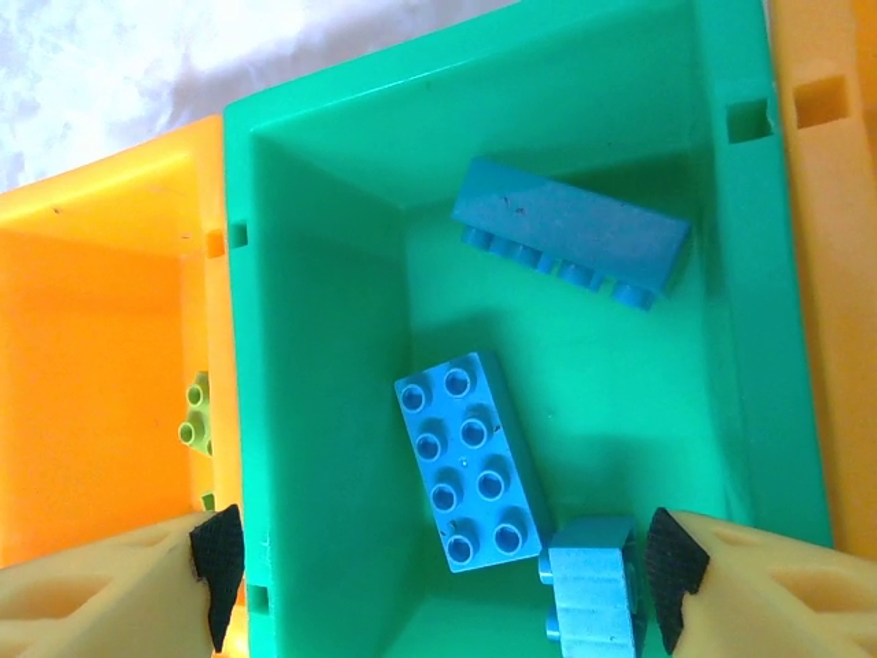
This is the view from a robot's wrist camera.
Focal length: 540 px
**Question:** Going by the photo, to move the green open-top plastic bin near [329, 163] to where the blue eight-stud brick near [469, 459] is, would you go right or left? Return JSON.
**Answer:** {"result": "right"}

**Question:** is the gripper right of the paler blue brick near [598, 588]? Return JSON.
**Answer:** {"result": false}

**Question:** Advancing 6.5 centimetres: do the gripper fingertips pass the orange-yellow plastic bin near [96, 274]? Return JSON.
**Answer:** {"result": false}

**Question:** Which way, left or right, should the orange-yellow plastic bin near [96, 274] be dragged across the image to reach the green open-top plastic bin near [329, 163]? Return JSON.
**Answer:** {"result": "right"}

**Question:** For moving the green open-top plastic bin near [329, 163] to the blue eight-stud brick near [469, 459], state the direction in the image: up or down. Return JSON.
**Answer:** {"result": "down"}

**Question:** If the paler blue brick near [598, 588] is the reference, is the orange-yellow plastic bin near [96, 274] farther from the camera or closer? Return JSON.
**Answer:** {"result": "farther"}

